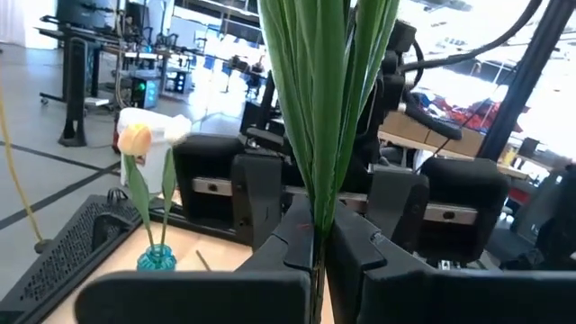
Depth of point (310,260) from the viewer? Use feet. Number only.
0.2
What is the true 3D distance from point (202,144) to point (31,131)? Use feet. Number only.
12.9
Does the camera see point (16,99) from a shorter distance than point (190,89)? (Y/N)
Y
